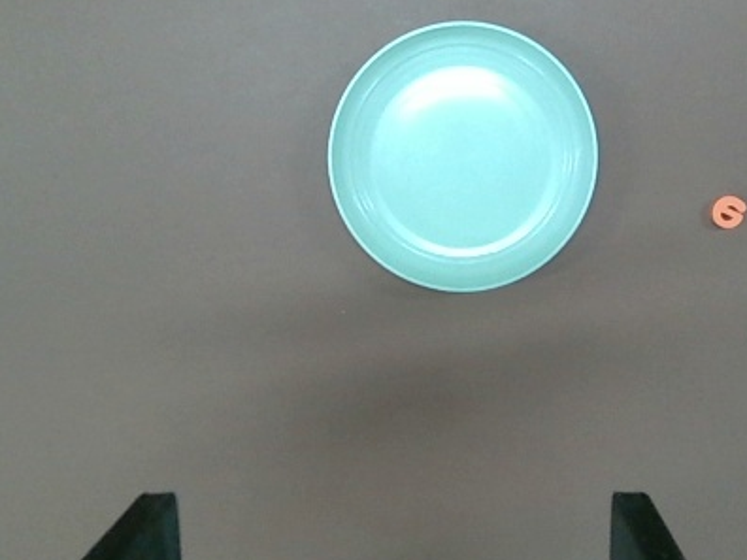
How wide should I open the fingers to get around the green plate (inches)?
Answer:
7.7 inches
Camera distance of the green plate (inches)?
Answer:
21.8 inches
